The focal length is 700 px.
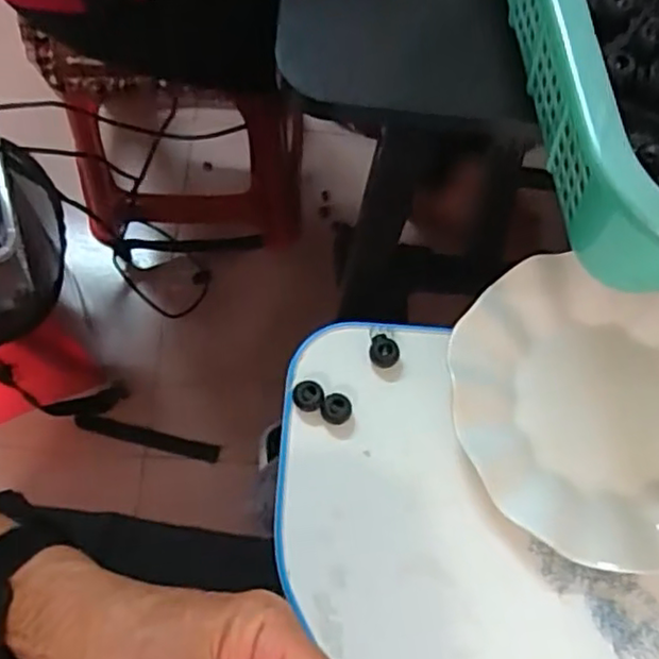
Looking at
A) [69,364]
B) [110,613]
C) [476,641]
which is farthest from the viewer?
[69,364]

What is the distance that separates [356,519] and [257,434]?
0.68 meters

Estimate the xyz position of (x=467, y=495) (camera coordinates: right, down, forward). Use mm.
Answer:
(76, 91, 383)

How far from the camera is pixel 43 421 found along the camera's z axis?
100.6 centimetres

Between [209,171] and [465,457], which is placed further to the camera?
[209,171]

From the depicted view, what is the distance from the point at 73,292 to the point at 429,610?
0.97 meters

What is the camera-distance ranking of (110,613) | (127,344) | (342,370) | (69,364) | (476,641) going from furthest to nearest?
(127,344) > (69,364) > (342,370) > (476,641) > (110,613)

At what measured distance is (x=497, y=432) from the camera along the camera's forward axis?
392mm

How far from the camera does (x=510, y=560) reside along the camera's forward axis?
0.38 m

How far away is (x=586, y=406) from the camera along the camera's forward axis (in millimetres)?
412

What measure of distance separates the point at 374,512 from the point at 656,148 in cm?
23.5

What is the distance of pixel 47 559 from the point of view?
0.30m

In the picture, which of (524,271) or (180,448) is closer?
(524,271)

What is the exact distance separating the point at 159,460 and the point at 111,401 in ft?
0.39

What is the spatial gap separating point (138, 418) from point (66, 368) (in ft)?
0.44

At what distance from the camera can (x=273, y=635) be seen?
263 millimetres

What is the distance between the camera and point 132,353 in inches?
48.02

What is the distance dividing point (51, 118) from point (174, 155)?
26.1 centimetres

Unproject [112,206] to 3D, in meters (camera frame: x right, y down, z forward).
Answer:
(-0.320, -0.181, 1.025)

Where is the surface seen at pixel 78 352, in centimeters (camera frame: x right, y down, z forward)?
(-36.4, 3.3, 100.8)

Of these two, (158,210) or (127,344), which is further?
(127,344)

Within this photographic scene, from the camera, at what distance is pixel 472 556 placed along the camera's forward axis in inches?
14.76

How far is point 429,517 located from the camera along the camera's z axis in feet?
1.24
